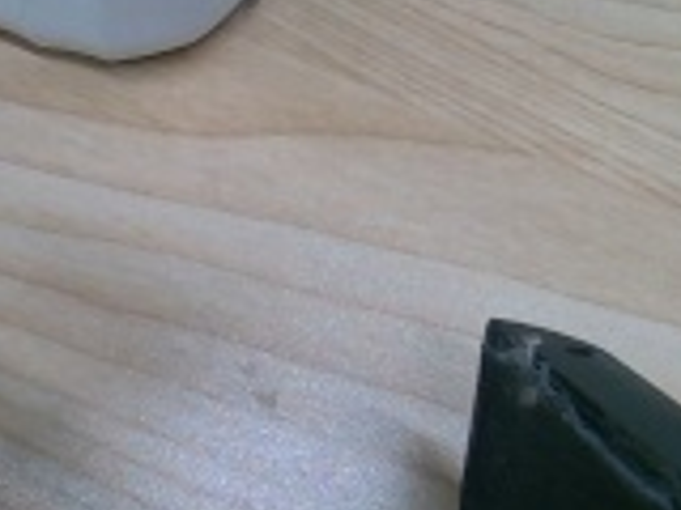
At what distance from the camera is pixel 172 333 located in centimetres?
11.5

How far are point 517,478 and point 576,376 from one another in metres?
0.01

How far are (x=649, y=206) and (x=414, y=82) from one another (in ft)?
0.12

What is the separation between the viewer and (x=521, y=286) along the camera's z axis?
0.423 feet

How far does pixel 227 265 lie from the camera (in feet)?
0.40

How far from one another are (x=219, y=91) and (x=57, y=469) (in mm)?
64

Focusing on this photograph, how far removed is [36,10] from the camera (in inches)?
5.08

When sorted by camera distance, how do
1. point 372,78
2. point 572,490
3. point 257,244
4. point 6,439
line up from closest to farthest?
point 572,490, point 6,439, point 257,244, point 372,78

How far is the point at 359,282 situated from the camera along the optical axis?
12.5 cm

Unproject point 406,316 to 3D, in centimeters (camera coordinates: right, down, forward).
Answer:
(0.8, 0.8, 12.3)

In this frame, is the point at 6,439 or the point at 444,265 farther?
the point at 444,265

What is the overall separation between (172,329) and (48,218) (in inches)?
0.95

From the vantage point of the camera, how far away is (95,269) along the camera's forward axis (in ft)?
0.39

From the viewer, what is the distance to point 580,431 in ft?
0.27

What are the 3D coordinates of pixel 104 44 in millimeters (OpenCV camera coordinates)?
(-34, -30, 132)

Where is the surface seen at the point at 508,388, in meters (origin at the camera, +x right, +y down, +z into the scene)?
(0.015, 0.013, 0.090)

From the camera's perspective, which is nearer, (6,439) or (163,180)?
(6,439)

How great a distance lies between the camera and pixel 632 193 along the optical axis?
0.14 metres

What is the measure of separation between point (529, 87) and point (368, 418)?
63mm

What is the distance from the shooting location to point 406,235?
13.1cm

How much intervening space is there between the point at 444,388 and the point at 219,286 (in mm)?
31

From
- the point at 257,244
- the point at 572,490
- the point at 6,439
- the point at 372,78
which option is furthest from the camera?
the point at 372,78

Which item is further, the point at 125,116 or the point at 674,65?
the point at 674,65
